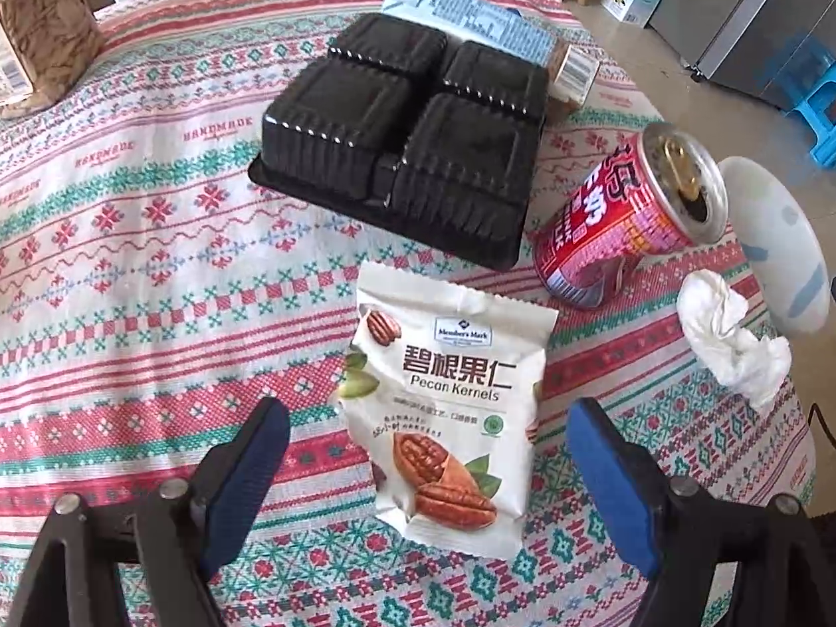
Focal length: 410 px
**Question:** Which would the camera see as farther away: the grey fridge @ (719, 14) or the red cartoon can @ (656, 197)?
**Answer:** Of the pair the grey fridge @ (719, 14) and the red cartoon can @ (656, 197), the one farther out is the grey fridge.

